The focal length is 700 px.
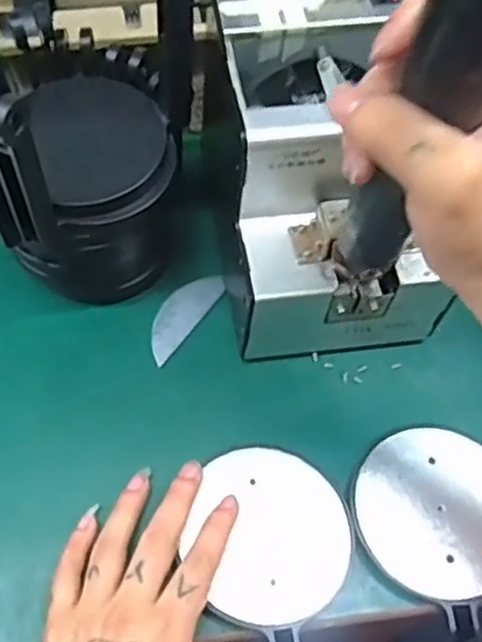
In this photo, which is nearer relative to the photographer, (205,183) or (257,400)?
(257,400)

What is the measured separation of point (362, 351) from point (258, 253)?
0.368 feet

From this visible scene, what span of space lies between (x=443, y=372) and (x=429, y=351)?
0.016 metres

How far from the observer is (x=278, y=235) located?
1.345 ft

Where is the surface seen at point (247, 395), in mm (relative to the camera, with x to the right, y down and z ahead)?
(3, 48, 455)

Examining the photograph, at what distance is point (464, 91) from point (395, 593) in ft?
0.894

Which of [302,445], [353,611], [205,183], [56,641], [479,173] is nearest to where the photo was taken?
[479,173]

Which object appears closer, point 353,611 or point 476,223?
point 476,223

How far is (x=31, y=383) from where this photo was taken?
441mm

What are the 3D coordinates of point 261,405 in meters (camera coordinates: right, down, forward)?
(0.012, 0.054, 0.452)

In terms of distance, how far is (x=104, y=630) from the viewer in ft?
1.119

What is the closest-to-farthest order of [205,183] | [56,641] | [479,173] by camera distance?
[479,173], [56,641], [205,183]

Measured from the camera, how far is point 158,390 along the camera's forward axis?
1.469 ft

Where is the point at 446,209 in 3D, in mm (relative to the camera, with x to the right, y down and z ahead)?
(76, -41, 266)

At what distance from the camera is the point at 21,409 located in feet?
1.414

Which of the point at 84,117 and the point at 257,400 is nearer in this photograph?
the point at 84,117

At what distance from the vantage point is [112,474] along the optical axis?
1.379 feet

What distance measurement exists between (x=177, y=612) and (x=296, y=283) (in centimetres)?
18.5

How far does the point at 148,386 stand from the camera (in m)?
0.447

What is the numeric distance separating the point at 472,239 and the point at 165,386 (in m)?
0.234

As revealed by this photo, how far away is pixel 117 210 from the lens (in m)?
0.404

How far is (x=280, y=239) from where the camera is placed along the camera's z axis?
1.343ft

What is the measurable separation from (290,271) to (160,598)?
0.188m
